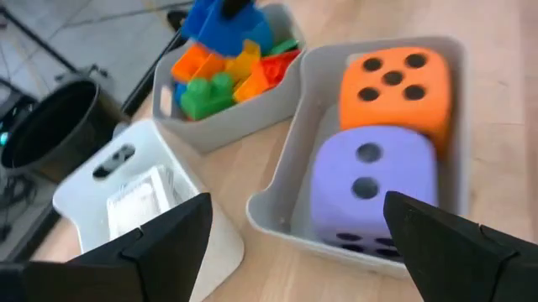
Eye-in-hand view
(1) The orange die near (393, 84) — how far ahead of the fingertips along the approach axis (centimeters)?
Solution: 12.4
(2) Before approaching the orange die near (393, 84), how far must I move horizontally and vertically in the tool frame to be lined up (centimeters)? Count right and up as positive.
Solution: (+8.6, +3.4)
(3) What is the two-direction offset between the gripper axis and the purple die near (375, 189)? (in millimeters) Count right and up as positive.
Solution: (+56, -26)
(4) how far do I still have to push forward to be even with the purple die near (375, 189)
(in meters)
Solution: 0.060
